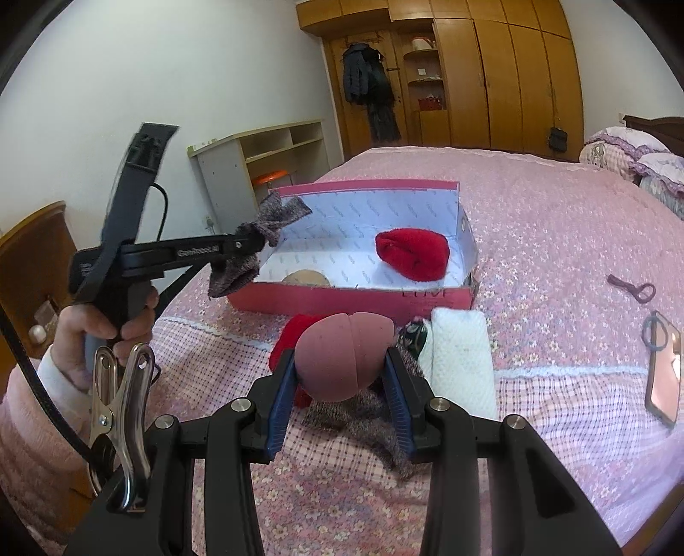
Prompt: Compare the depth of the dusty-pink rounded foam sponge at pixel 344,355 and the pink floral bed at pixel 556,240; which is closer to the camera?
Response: The dusty-pink rounded foam sponge

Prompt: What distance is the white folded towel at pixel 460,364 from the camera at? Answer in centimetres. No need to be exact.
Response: Roughly 17 cm

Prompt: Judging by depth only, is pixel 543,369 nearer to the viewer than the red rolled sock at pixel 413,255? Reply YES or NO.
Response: YES

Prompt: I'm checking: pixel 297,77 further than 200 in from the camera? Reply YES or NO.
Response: NO

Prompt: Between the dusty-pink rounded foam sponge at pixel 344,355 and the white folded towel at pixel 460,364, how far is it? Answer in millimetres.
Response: Roughly 114 mm

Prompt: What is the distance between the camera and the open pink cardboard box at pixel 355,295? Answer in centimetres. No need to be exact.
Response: Roughly 23 cm

